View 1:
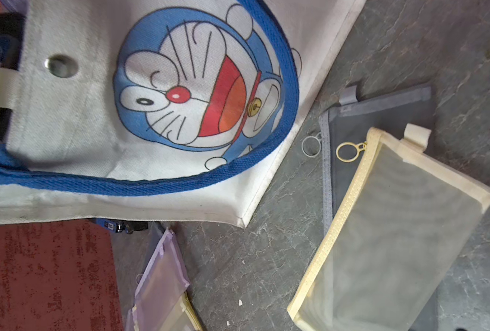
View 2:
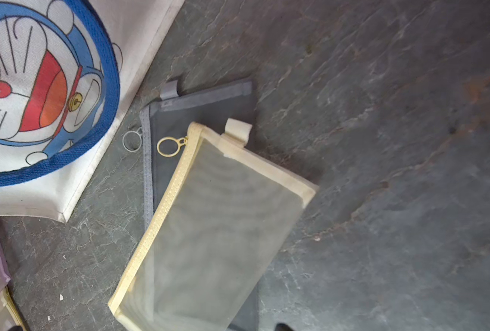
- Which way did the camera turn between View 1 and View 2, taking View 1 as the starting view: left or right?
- Right
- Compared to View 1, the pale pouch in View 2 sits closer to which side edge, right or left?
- Left
